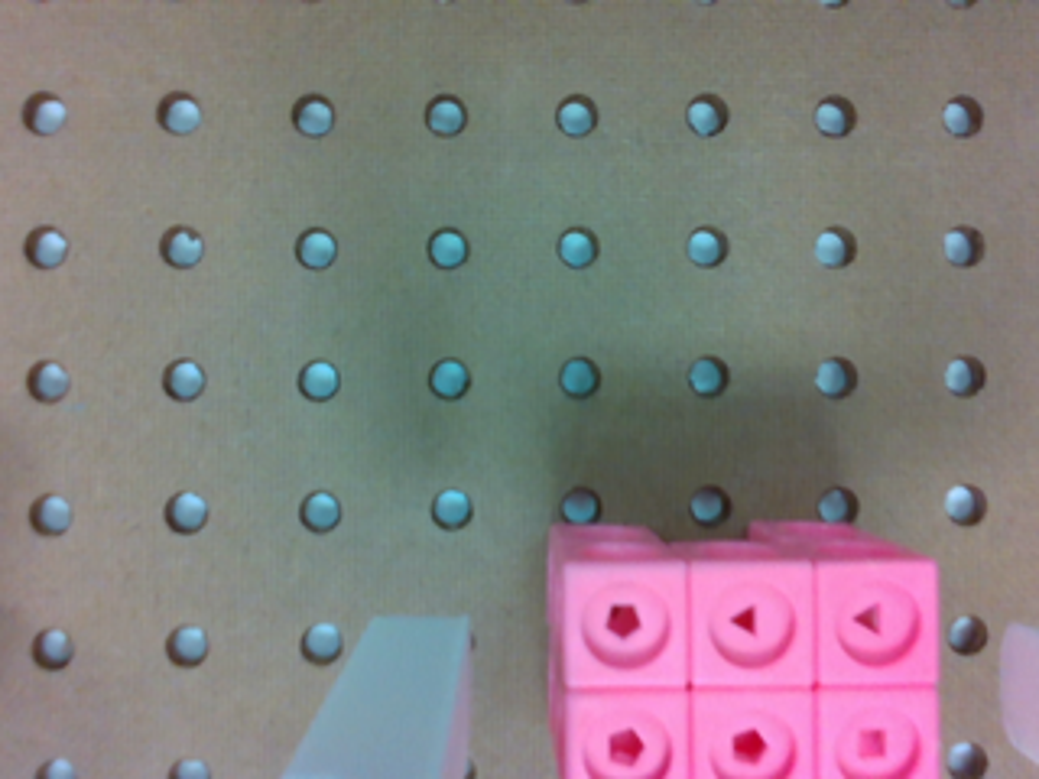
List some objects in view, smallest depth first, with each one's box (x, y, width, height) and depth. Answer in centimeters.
- pink plastic block: [555, 691, 137, 88]; 14.6 cm
- pink plastic block: [692, 691, 123, 88]; 14.8 cm
- pink plastic block: [675, 542, 140, 146]; 14.8 cm
- pink plastic block: [815, 555, 127, 133]; 14.9 cm
- pink plastic block: [549, 532, 139, 156]; 15.0 cm
- pink plastic block: [815, 688, 127, 91]; 15.1 cm

